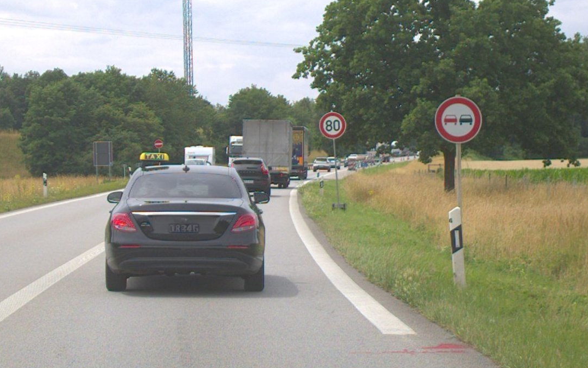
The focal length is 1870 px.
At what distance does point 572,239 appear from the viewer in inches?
1427

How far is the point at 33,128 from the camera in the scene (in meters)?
53.2

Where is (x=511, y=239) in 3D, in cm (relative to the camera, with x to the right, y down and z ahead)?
(406, 102, 3515)

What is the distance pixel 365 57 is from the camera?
248ft

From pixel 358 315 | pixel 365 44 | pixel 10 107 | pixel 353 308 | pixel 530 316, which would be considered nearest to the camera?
pixel 530 316

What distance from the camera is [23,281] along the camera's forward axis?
76.3 feet

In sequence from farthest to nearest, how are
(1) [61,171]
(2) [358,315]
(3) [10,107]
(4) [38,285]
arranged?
(1) [61,171] > (3) [10,107] > (4) [38,285] > (2) [358,315]

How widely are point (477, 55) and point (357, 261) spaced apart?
149ft

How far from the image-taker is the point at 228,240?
65.1ft

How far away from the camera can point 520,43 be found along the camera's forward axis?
2994 inches

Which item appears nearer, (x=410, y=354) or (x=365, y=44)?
(x=410, y=354)

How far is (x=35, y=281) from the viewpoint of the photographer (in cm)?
2322

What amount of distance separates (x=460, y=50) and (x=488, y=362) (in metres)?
60.1

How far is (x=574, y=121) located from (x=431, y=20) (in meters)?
7.02

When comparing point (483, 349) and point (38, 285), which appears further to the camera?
point (38, 285)

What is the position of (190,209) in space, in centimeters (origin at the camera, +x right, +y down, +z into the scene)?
(-110, 26, 1994)

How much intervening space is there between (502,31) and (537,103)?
10.1ft

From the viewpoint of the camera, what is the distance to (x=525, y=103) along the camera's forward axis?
240ft

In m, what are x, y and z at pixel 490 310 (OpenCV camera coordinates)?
(1.78, 1.14, 17.13)

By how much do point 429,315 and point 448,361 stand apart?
422 centimetres

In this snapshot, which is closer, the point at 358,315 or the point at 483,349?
the point at 483,349

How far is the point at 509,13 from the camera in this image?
237 feet

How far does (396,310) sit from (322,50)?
57533 mm
